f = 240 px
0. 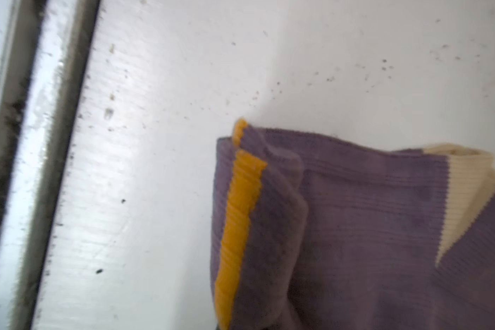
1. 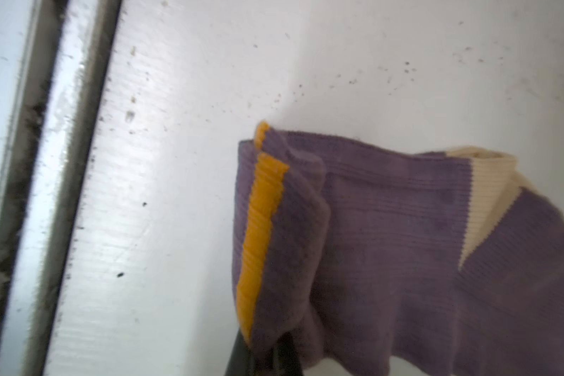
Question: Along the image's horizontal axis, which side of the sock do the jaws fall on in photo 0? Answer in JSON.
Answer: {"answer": "left"}

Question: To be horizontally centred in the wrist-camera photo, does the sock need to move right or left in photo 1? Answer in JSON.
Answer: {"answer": "left"}

